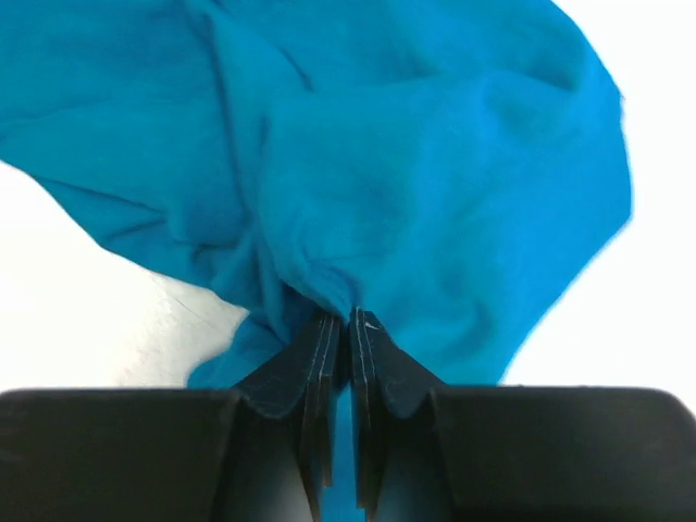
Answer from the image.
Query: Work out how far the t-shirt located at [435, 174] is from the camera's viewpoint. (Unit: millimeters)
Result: Maybe 149 millimeters.
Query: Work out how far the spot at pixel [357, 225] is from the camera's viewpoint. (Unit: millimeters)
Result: Maybe 147 millimeters.
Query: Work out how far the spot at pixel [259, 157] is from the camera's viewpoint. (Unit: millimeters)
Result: Maybe 145 millimeters.
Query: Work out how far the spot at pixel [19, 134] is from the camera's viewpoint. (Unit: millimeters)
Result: Maybe 151 millimeters.
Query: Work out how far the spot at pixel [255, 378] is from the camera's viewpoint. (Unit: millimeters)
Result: Maybe 84 millimeters.
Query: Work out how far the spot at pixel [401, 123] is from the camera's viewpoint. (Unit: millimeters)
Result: Maybe 142 millimeters.
